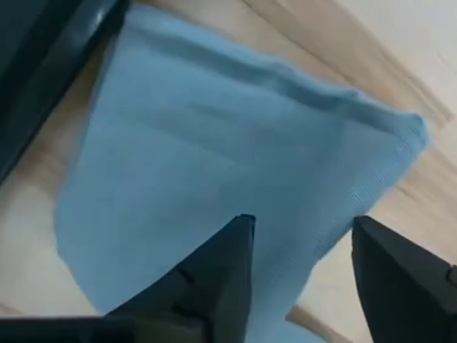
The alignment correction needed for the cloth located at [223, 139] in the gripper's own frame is 3 cm left and 2 cm up.
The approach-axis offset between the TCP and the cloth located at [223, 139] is 3 cm.
